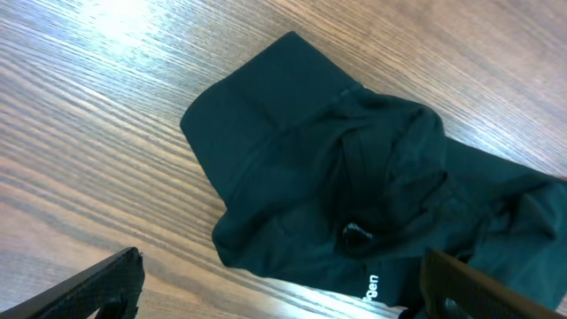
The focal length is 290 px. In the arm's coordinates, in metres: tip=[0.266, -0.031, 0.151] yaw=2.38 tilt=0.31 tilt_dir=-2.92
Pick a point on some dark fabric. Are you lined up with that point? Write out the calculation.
Dark fabric: at (351, 190)
Going straight down, the gripper lands at: (254, 174)
Gap right in the image ~ 0.076 m
Gap up in the image ~ -0.016 m
Image right, in the arm's axes = (cos(yaw), sin(yaw)) = (cos(2.38), sin(2.38)) = (-0.724, 0.690)
Image up, in the arm's axes = (-sin(yaw), cos(yaw)) = (-0.690, -0.724)
Move = gap right * image right + gap up * image up = 0.076 * (-0.724, 0.690) + (-0.016) * (-0.690, -0.724) = (-0.044, 0.064) m
Target = tip + move = (0.266, -0.031) + (-0.044, 0.064) = (0.222, 0.033) m
Length of the move = sqrt((-0.044)**2 + 0.064**2) = 0.078 m
Lined up (within 0.02 m)? 0.078 >= 0.02, so no
